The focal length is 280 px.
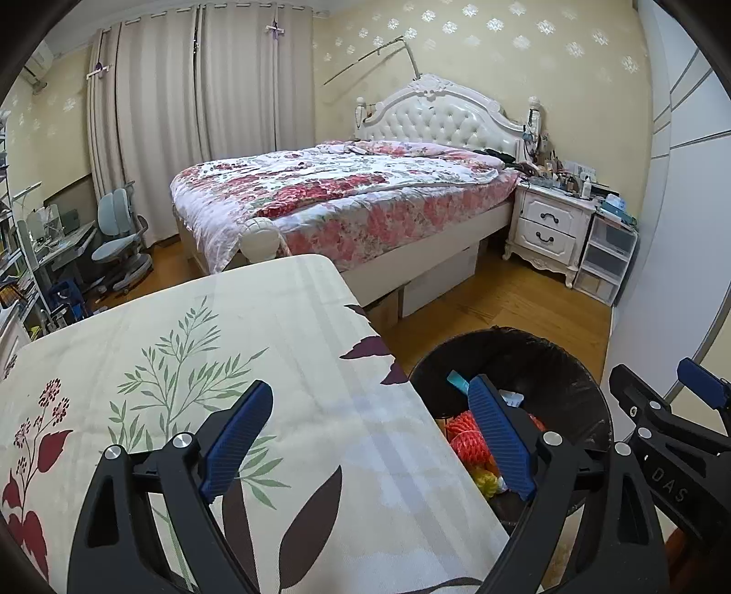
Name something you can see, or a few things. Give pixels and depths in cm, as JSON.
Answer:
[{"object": "desk", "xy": [182, 347], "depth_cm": 25.1}]

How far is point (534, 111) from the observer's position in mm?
1349

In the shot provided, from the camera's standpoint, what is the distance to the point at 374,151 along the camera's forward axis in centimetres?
172.0

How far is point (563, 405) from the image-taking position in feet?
0.992

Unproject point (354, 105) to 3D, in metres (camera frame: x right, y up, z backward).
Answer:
(-0.142, 2.229, -2.523)

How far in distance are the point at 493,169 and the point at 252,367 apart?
1.577 metres

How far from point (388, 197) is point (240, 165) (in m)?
1.435

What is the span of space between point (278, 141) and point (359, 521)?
3263 mm

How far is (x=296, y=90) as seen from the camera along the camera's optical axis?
7.774 feet

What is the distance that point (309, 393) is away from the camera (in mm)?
214

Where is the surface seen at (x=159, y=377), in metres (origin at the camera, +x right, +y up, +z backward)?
(-0.204, -0.069, -0.214)

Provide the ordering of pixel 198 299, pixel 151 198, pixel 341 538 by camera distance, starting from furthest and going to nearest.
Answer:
pixel 151 198
pixel 198 299
pixel 341 538

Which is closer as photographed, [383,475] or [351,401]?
[383,475]

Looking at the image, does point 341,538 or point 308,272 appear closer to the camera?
point 341,538

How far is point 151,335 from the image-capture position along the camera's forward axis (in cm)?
26.4

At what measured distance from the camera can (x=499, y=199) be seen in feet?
4.486

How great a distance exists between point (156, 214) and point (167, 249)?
0.380 m

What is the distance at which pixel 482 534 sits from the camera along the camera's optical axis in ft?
0.402
